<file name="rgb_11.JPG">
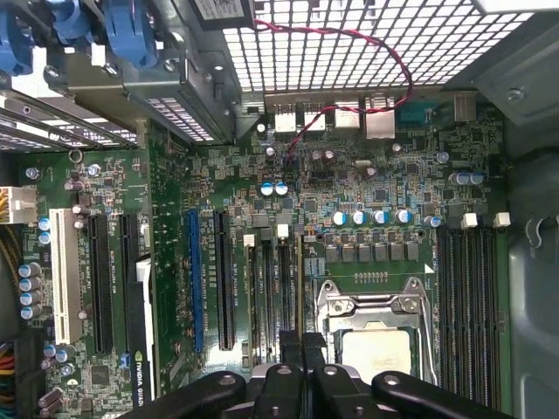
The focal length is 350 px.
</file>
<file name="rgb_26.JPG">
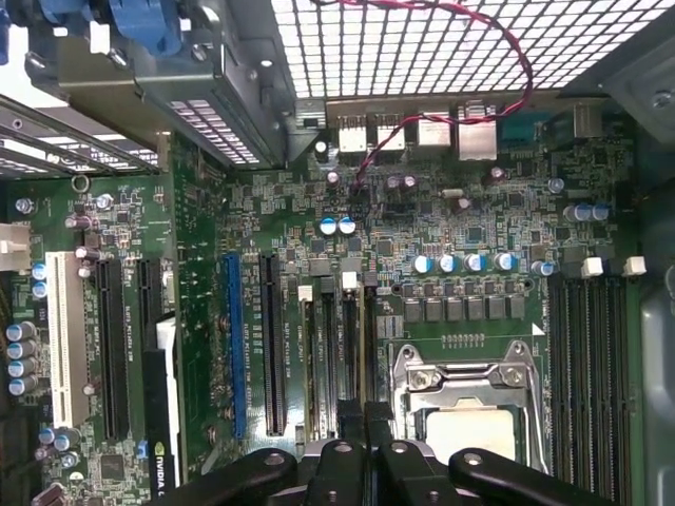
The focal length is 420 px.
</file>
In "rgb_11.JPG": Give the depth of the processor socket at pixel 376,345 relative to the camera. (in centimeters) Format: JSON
{"value_cm": 21.9}
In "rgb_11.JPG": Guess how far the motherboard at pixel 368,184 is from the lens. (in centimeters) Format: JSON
{"value_cm": 22.6}
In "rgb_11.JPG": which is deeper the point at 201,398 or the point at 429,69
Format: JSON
{"value": "point at 429,69"}
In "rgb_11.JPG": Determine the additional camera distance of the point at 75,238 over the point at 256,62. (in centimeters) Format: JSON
{"value_cm": 7.2}
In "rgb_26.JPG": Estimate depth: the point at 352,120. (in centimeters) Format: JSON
{"value_cm": 19.3}
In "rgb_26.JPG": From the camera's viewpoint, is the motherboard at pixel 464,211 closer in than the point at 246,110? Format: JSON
{"value": false}
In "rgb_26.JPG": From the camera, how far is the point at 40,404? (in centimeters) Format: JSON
{"value_cm": 20.9}
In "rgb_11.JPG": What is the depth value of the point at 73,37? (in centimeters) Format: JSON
{"value_cm": 11.1}
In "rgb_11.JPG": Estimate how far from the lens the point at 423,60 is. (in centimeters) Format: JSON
{"value_cm": 15.6}
